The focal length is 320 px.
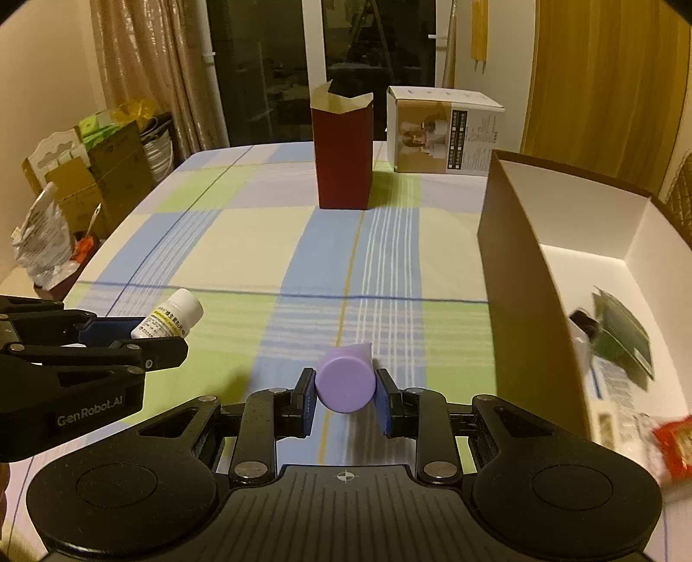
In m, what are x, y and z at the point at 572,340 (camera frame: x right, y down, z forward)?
(0.104, 0.019, 0.121)

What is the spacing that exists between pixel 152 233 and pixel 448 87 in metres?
1.299

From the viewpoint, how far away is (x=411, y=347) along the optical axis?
273 mm

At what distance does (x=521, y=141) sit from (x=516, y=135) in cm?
2.9

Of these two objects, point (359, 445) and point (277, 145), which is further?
point (277, 145)

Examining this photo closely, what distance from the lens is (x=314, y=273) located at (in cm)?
34.5

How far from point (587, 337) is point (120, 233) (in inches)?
25.43

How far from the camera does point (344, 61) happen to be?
135.5 centimetres

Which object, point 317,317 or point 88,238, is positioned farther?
point 88,238

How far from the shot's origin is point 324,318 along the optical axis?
0.302 metres

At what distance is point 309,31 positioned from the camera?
114.8cm

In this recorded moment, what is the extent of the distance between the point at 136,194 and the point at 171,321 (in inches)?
49.64

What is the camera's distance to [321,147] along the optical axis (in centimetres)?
36.8

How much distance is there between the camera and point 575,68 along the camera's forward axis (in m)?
0.414

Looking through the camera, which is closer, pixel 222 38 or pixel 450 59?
pixel 450 59

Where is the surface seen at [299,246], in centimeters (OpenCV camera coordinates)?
(-5.4, -6.3, 38.0)

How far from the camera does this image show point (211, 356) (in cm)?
27.5
